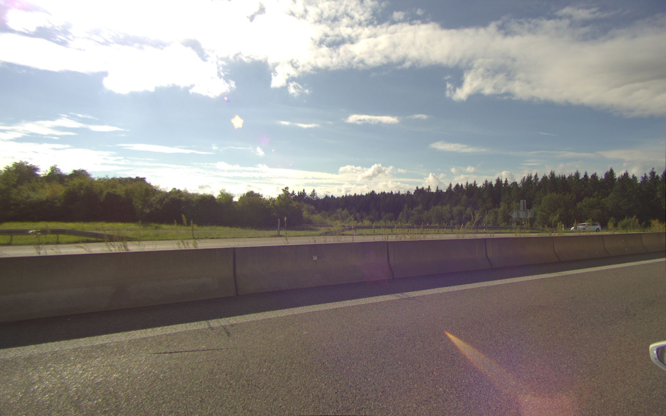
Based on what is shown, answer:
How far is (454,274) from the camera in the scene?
7868mm

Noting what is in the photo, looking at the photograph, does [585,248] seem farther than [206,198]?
No

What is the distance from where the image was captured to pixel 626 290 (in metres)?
6.56

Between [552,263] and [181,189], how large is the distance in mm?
39815

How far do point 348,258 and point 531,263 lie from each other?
5746 millimetres

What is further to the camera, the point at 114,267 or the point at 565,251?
the point at 565,251

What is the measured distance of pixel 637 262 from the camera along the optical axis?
10290mm

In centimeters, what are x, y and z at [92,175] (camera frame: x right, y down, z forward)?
(-2906, -406, 4082)

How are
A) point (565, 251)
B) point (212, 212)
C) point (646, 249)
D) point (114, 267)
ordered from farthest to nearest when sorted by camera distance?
point (212, 212) > point (646, 249) > point (565, 251) > point (114, 267)

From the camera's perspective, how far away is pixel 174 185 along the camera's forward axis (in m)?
42.5

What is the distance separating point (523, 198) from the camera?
149 ft

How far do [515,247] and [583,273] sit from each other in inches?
89.3

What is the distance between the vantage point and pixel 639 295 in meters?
6.21

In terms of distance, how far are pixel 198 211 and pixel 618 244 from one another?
37.3 meters

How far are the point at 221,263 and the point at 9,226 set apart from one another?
40.5ft

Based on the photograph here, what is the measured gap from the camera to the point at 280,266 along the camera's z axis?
6480 millimetres

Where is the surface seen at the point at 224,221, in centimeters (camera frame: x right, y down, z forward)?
(-1303, 120, 4000)

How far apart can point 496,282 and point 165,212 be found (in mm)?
39069

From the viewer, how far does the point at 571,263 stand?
9821mm

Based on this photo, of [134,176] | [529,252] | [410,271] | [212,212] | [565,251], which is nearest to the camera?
[410,271]

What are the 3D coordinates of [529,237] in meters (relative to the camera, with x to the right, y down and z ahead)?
(6.17, 0.82, 10.86)

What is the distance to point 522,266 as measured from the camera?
9141 mm
